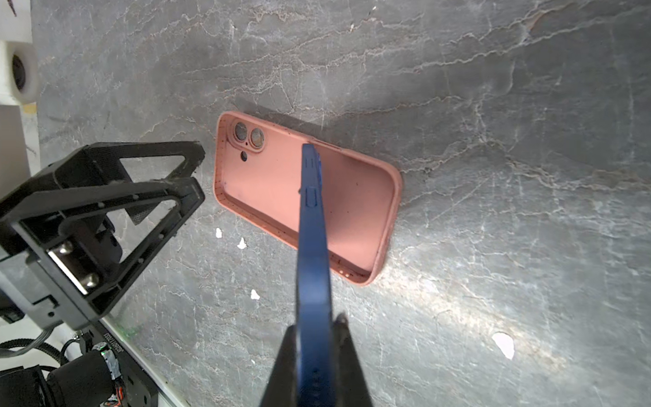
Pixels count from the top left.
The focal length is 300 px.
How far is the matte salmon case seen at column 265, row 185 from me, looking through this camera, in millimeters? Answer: approx. 233 mm
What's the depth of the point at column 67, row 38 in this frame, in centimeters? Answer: approx. 38.1 cm
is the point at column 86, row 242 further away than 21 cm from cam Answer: no
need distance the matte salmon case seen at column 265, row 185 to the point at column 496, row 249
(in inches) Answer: approx. 6.0 in
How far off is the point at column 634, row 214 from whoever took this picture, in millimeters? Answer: approx. 130 mm
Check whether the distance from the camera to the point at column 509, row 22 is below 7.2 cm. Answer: no
